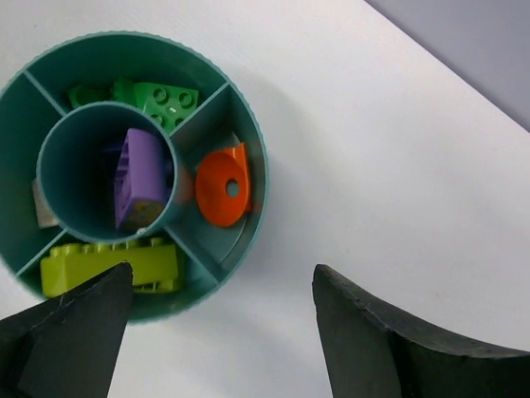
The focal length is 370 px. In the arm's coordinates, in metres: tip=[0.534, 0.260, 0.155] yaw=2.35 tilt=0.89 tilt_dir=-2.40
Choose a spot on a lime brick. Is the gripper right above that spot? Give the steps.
Lime brick: pixel (88, 265)
Where the gripper would land: (221, 258)
Error right in the image ≈ -0.063 m
Error up in the image ≈ 0.000 m
Image right, in the arm's axes = (cos(yaw), sin(yaw)) = (cos(2.35), sin(2.35)) = (-0.703, 0.711)
Image up, in the arm's axes = (-sin(yaw), cos(yaw)) = (-0.711, -0.703)
Move = error right × image right + error up × image up = -0.063 × (-0.703, 0.711) + 0.000 × (-0.711, -0.703) = (0.044, -0.045) m
Target = tip + move = (0.534, 0.260) + (0.044, -0.045) = (0.578, 0.215) m
Distance to move = √(0.044² + (-0.045)²) = 0.063 m
Lined up (within 0.02 m)? 0.063 ≥ 0.02, so no
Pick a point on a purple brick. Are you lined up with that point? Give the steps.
Purple brick: pixel (139, 177)
Where the gripper would land: (221, 258)
Error right in the image ≈ -0.034 m
Error up in the image ≈ 0.039 m
Image right, in the arm's axes = (cos(yaw), sin(yaw)) = (cos(2.35), sin(2.35)) = (-0.703, 0.711)
Image up, in the arm's axes = (-sin(yaw), cos(yaw)) = (-0.711, -0.703)
Move = error right × image right + error up × image up = -0.034 × (-0.703, 0.711) + 0.039 × (-0.711, -0.703) = (-0.004, -0.052) m
Target = tip + move = (0.534, 0.260) + (-0.004, -0.052) = (0.530, 0.208) m
Distance to move = √((-0.004)² + (-0.052)²) = 0.052 m
Lined up (within 0.02 m)? 0.052 ≥ 0.02, so no
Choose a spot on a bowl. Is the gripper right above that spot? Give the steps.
Bowl: pixel (4, 161)
Where the gripper would land: (221, 258)
Error right in the image ≈ -0.116 m
Error up in the image ≈ 0.054 m
Image right, in the arm's axes = (cos(yaw), sin(yaw)) = (cos(2.35), sin(2.35)) = (-0.703, 0.711)
Image up, in the arm's axes = (-sin(yaw), cos(yaw)) = (-0.711, -0.703)
Move = error right × image right + error up × image up = -0.116 × (-0.703, 0.711) + 0.054 × (-0.711, -0.703) = (0.043, -0.120) m
Target = tip + move = (0.534, 0.260) + (0.043, -0.120) = (0.577, 0.140) m
Distance to move = √(0.043² + (-0.120)²) = 0.127 m
Lined up (within 0.02 m)? 0.127 ≥ 0.02, so no
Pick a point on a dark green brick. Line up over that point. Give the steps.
Dark green brick: pixel (155, 96)
Where the gripper would land: (221, 258)
Error right in the image ≈ -0.040 m
Error up in the image ≈ 0.100 m
Image right, in the arm's axes = (cos(yaw), sin(yaw)) = (cos(2.35), sin(2.35)) = (-0.703, 0.711)
Image up, in the arm's axes = (-sin(yaw), cos(yaw)) = (-0.711, -0.703)
Move = error right × image right + error up × image up = -0.040 × (-0.703, 0.711) + 0.100 × (-0.711, -0.703) = (-0.043, -0.099) m
Target = tip + move = (0.534, 0.260) + (-0.043, -0.099) = (0.491, 0.161) m
Distance to move = √((-0.043)² + (-0.099)²) = 0.108 m
Lined up already (within 0.02 m)? 0.108 ≥ 0.02, so no
